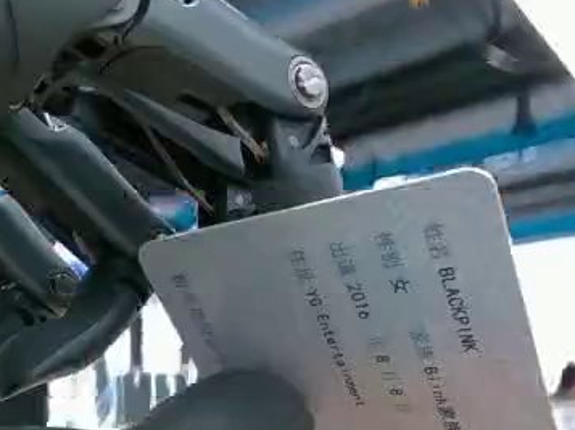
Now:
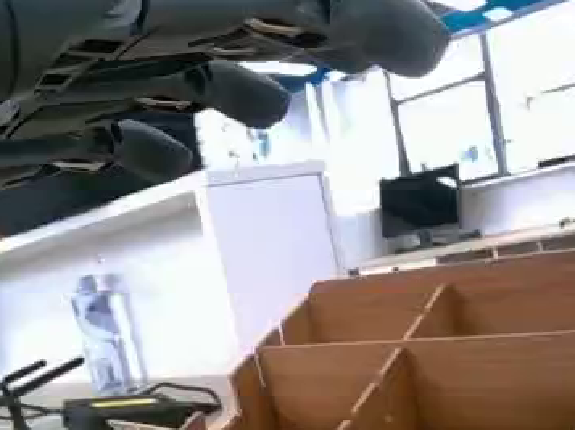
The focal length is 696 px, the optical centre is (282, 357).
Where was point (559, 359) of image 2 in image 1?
out of view
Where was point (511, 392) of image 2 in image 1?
out of view
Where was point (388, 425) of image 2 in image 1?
out of view
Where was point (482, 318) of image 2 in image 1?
out of view
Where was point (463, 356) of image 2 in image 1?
out of view
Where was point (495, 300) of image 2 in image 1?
out of view
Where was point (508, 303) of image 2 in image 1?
out of view
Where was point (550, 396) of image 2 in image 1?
out of view
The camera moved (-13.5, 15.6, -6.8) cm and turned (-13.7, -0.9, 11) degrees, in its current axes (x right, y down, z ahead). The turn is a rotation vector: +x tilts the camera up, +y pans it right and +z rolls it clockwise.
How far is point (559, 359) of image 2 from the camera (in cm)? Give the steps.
In image 1: out of view, so can't triangulate
Depth by eye ≈ 28.6 cm
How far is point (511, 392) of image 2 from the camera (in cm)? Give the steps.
In image 1: out of view, so can't triangulate
Depth by eye ≈ 30.3 cm
